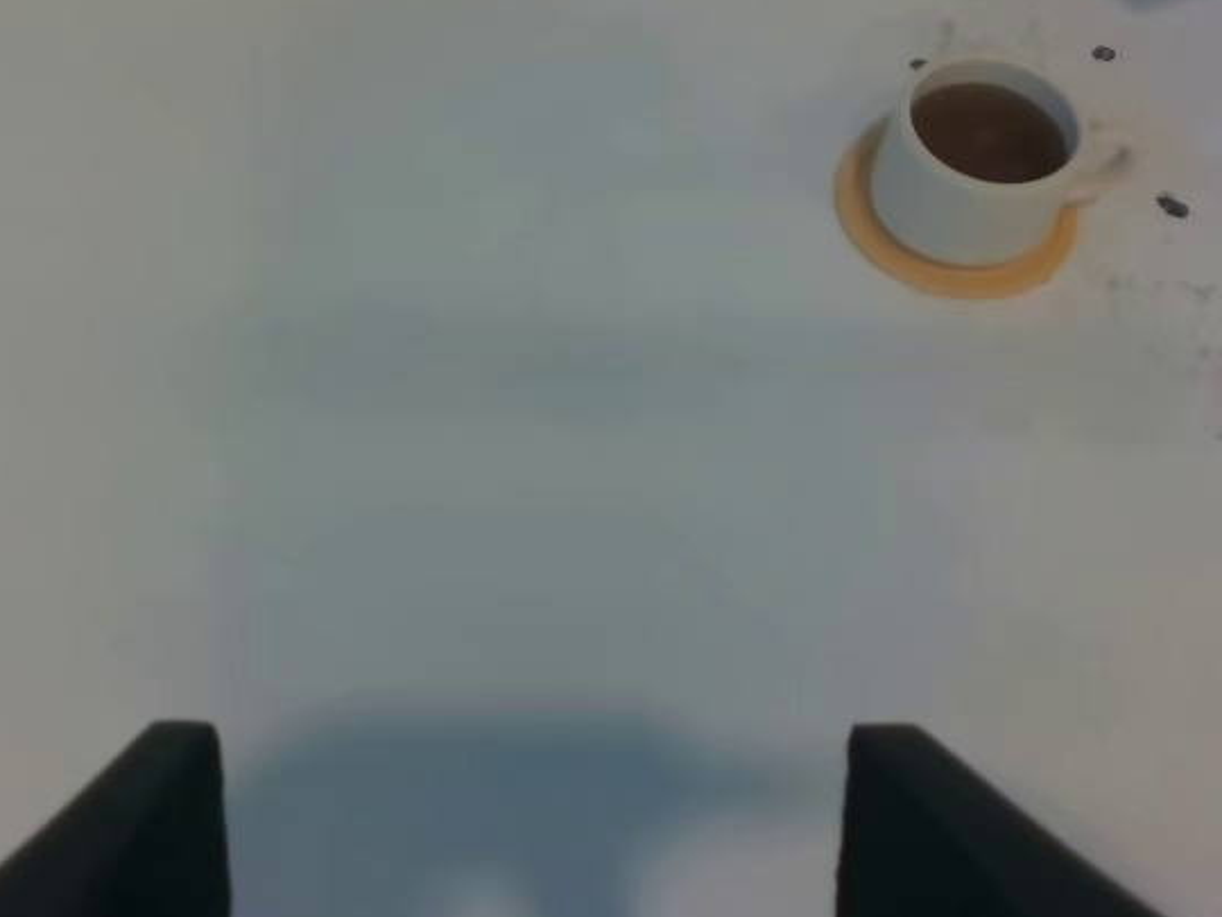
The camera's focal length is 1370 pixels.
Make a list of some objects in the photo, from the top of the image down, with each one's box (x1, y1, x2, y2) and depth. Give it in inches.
white coffee cup: [869, 57, 1134, 267]; 15.1 in
round wooden coaster: [835, 125, 1079, 301]; 16.2 in

